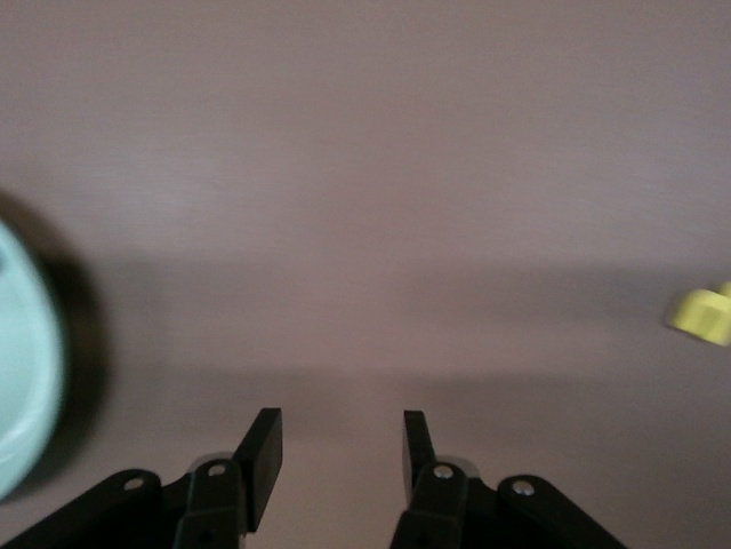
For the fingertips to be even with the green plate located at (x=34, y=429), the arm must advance 6.7 centimeters.
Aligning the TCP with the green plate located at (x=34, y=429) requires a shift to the left.
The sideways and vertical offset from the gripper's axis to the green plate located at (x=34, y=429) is 16.8 centimeters left and 2.4 centimeters down.
